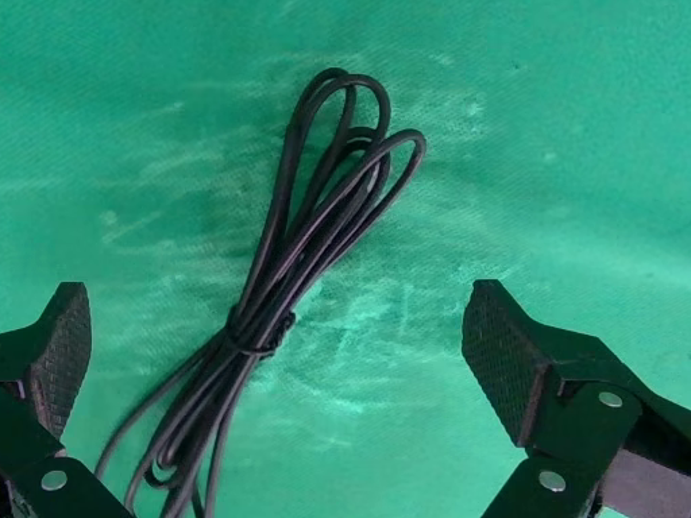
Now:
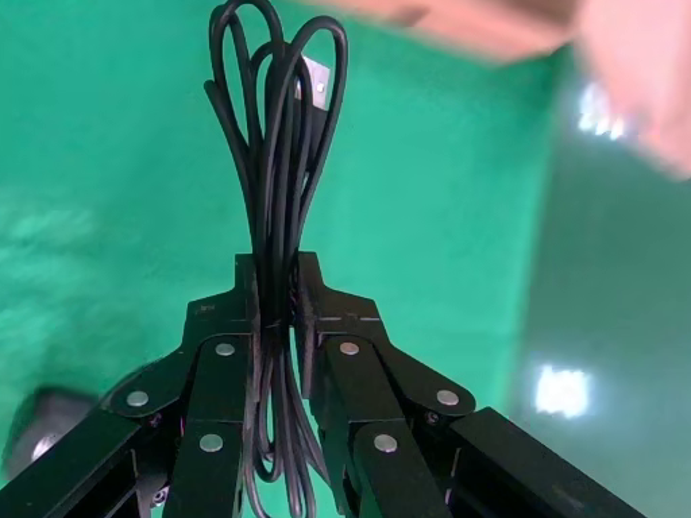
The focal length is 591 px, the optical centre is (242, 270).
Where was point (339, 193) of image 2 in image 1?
[642, 129]
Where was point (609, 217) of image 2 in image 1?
out of view
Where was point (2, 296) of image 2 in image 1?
[189, 241]
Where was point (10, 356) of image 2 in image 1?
[192, 318]
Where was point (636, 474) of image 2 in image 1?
out of view
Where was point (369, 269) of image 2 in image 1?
[661, 237]
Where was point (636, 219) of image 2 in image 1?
out of view
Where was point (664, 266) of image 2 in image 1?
out of view
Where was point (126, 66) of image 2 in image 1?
out of view
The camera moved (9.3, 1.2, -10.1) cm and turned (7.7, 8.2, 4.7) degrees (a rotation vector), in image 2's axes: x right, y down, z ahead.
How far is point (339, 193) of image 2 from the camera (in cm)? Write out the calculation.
Match in image 1: (642, 129)
Lens distortion: small
Corrected for the turn = (642, 129) rotated by (-7.7, -8.2, -4.7) degrees = (513, 193)
Shift in x = 513 - 339 = 174 px
Pixels from centre = 513 - 242 = 271 px
Depth = (focal length · move right - pixels from centre · move ahead) / shift = (591 · 9.3 - 271 · (-10.1)) / 174 = (5496.3 - (-2737.1)) / 174 = 8233.4 / 174 = 47.3 cm
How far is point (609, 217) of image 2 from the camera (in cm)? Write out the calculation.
Match in image 1: out of view, so can't triangulate
Estimated depth ≈ 54.8 cm
